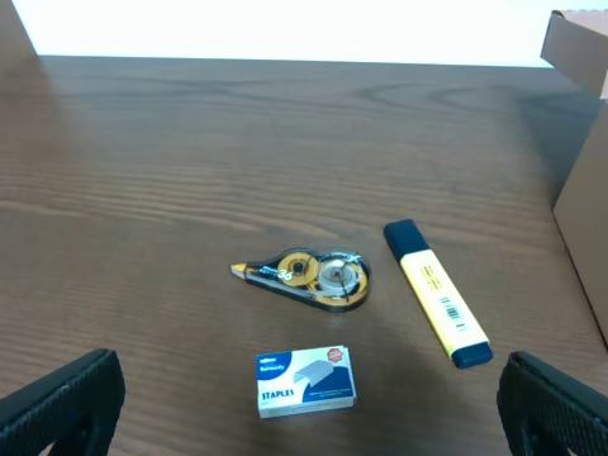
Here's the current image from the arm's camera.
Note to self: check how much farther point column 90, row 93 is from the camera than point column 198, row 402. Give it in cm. 30.2
